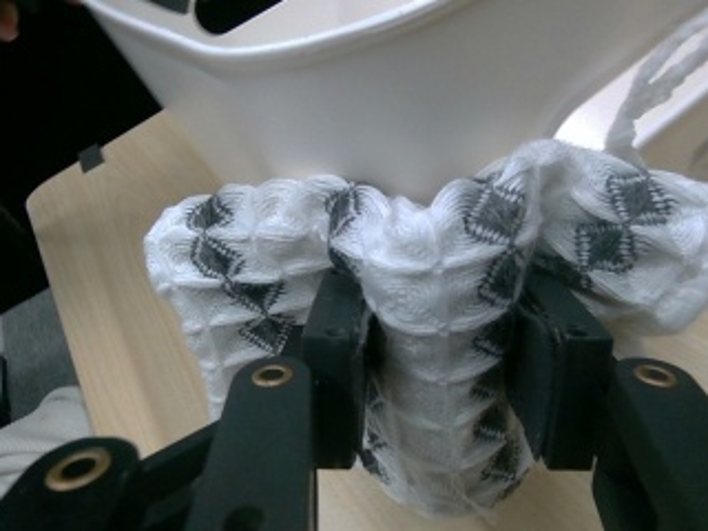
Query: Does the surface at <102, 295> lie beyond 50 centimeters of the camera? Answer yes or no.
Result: no
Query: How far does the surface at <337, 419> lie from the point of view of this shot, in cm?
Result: 7.6 centimeters
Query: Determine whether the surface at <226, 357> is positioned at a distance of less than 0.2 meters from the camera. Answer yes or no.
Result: yes
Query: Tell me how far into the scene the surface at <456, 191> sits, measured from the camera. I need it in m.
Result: 0.079 meters
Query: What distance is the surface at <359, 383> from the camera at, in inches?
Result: 3.0 inches
